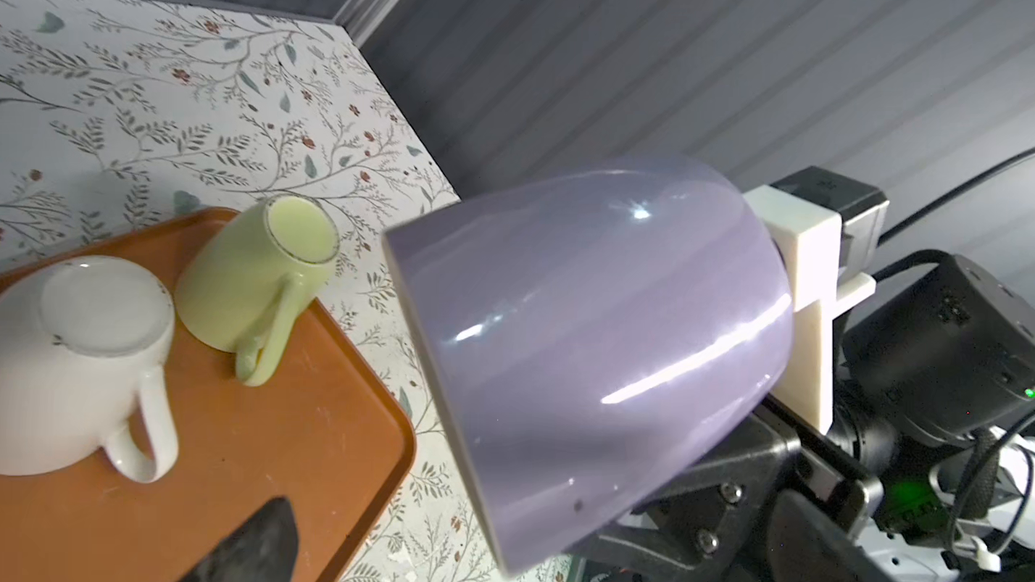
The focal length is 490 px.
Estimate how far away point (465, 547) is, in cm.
44.6
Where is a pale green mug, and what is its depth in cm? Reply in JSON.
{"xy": [251, 285], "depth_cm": 32.8}
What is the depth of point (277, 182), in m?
0.49
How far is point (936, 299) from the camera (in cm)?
19.2
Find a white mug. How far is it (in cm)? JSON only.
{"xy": [46, 367], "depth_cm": 21.1}
